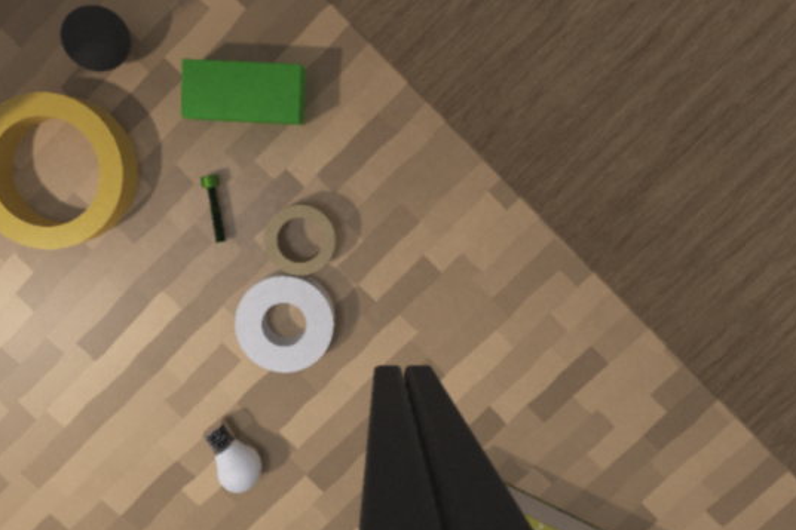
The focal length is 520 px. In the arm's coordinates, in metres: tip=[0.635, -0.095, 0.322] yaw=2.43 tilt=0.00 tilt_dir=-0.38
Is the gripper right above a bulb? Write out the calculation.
Bulb: pixel (232, 459)
Where the gripper would land: (375, 236)
Gap right in the image: about -0.103 m
Gap up in the image: about -0.155 m
Image right, in the arm's axes = (cos(yaw), sin(yaw)) = (cos(2.43), sin(2.43)) = (-0.757, 0.653)
Image up, in the arm's axes = (-sin(yaw), cos(yaw)) = (-0.653, -0.757)
Move = gap right * image right + gap up * image up = -0.103 * (-0.757, 0.653) + (-0.155) * (-0.653, -0.757) = (0.179, 0.050) m
New position = tip + move = (0.635, -0.095) + (0.179, 0.050) = (0.814, -0.045) m
Length of the move = sqrt(0.179^2 + 0.050^2) = 0.186 m
Lined up (within 0.02 m)? 0.186 >= 0.02, so no
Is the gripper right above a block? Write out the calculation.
Block: pixel (242, 91)
Where the gripper would land: (375, 236)
Gap right in the image: about -0.088 m
Gap up in the image: about 0.101 m
Image right, in the arm's axes = (cos(yaw), sin(yaw)) = (cos(2.43), sin(2.43)) = (-0.757, 0.653)
Image up, in the arm's axes = (-sin(yaw), cos(yaw)) = (-0.653, -0.757)
Move = gap right * image right + gap up * image up = -0.088 * (-0.757, 0.653) + 0.101 * (-0.653, -0.757) = (0.001, -0.134) m
New position = tip + move = (0.635, -0.095) + (0.001, -0.134) = (0.636, -0.229) m
Length of the move = sqrt(0.001^2 + (-0.134)^2) = 0.134 m
Lined up (within 0.02 m)? 0.134 >= 0.02, so no
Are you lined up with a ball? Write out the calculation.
Ball: pixel (95, 37)
Where the gripper would land: (375, 236)
Gap right in the image: about -0.178 m
Gap up in the image: about 0.134 m
Image right, in the arm's axes = (cos(yaw), sin(yaw)) = (cos(2.43), sin(2.43)) = (-0.757, 0.653)
Image up, in the arm's axes = (-sin(yaw), cos(yaw)) = (-0.653, -0.757)
Move = gap right * image right + gap up * image up = -0.178 * (-0.757, 0.653) + 0.134 * (-0.653, -0.757) = (0.047, -0.218) m
New position = tip + move = (0.635, -0.095) + (0.047, -0.218) = (0.682, -0.313) m
Length of the move = sqrt(0.047^2 + (-0.218)^2) = 0.223 m
Lined up (within 0.02 m)? 0.223 >= 0.02, so no
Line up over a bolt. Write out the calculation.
Bolt: pixel (213, 198)
Where the gripper would land: (375, 236)
Gap right in the image: about -0.115 m
Gap up in the image: about 0.030 m
Image right, in the arm's axes = (cos(yaw), sin(yaw)) = (cos(2.43), sin(2.43)) = (-0.757, 0.653)
Image up, in the arm's axes = (-sin(yaw), cos(yaw)) = (-0.653, -0.757)
Move = gap right * image right + gap up * image up = -0.115 * (-0.757, 0.653) + 0.030 * (-0.653, -0.757) = (0.067, -0.098) m
New position = tip + move = (0.635, -0.095) + (0.067, -0.098) = (0.702, -0.193) m
Length of the move = sqrt(0.067^2 + (-0.098)^2) = 0.119 m
Lined up already (within 0.02 m)? 0.119 >= 0.02, so no
